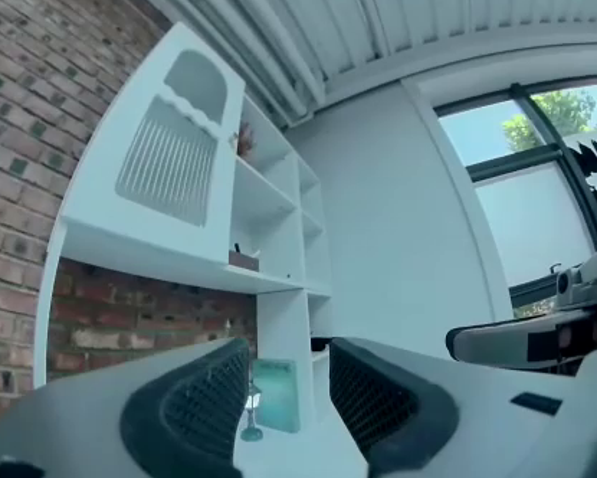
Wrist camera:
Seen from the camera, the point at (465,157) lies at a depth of 1310 millimeters.
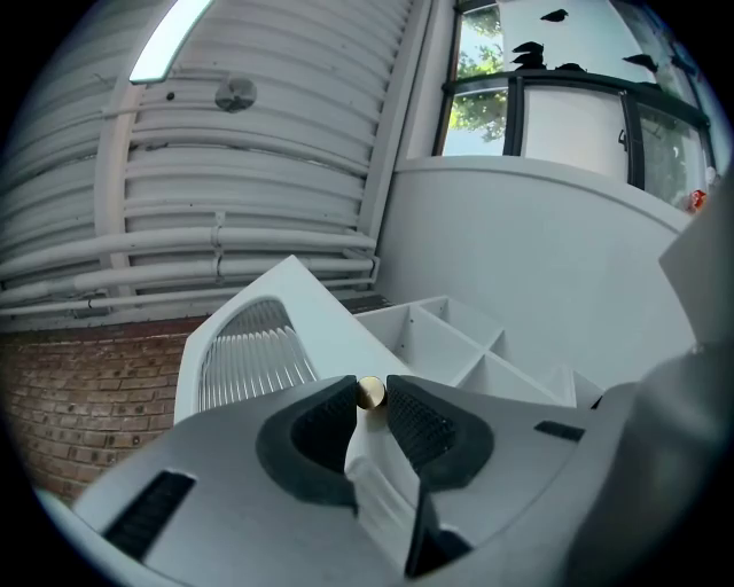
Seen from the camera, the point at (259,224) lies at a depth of 1052 millimeters.
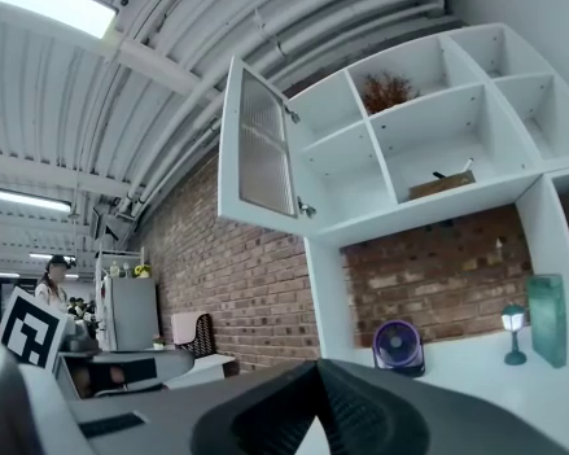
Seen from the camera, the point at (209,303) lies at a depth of 1422 millimeters.
